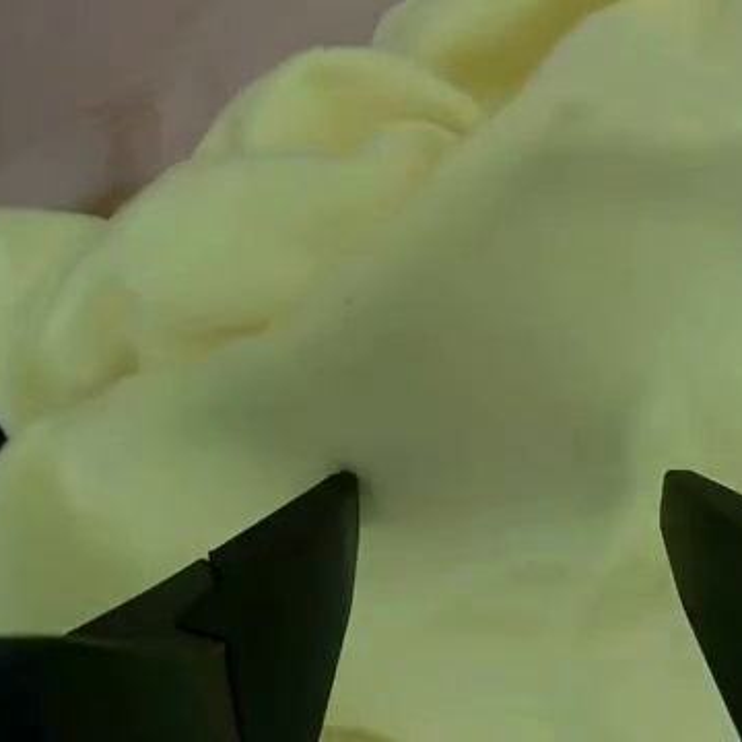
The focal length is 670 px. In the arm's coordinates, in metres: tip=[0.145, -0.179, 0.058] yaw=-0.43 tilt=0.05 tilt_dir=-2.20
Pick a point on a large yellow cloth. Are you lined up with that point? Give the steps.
Large yellow cloth: at (563, 310)
Spot straight below the gripper: (495, 414)
Gap right in the image ≈ 0.013 m
Gap up in the image ≈ 0.021 m
Image right, in the arm's axes = (cos(yaw), sin(yaw)) = (cos(-0.43), sin(-0.43)) = (0.909, -0.417)
Image up, in the arm's axes = (-sin(yaw), cos(yaw)) = (0.417, 0.909)
Move = gap right × image right + gap up × image up = 0.013 × (0.909, -0.417) + 0.021 × (0.417, 0.909) = (0.021, 0.014) m
New position = tip + move = (0.145, -0.179) + (0.021, 0.014) = (0.166, -0.165) m
Distance to move = √(0.021² + 0.014²) = 0.025 m
Lined up (within 0.02 m)? 0.025 ≥ 0.02, so no
